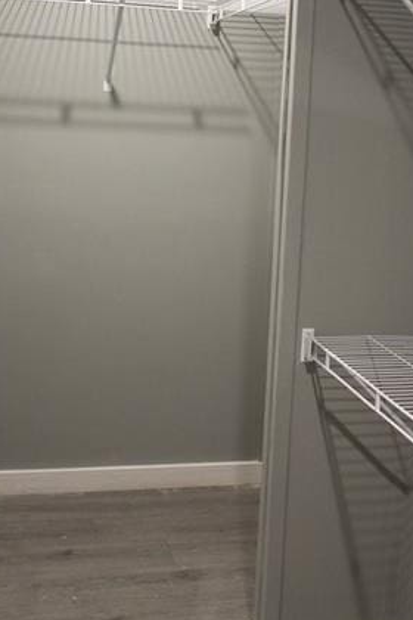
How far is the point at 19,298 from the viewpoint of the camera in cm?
335

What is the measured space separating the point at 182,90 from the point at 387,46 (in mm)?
1282

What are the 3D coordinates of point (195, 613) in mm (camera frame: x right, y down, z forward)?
(-31, 888, 2722)

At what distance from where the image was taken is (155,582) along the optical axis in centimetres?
290

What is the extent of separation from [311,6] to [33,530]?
201 cm

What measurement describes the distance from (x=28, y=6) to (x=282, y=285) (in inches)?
62.7

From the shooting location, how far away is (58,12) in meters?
3.21

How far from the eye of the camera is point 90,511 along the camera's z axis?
3371 millimetres

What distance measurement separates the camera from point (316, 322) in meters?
2.27

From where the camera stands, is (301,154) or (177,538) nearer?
(301,154)

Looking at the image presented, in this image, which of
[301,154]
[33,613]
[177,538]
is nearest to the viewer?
[301,154]

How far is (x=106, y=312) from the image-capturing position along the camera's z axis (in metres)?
3.43

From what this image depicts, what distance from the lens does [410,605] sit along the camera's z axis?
2378mm

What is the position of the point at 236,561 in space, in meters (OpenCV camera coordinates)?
(0.10, 0.83, 3.04)

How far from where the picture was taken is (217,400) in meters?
3.58

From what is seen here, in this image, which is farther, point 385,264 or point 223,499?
point 223,499

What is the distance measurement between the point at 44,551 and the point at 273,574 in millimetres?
995

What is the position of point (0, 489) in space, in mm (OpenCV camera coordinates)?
(-757, 661, 3464)

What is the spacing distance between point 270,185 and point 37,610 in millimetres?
1703

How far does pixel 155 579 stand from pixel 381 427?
3.28ft

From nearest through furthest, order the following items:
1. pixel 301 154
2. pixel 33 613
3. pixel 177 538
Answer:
pixel 301 154
pixel 33 613
pixel 177 538

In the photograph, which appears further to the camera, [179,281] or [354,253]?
[179,281]

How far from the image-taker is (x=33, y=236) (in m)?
3.32
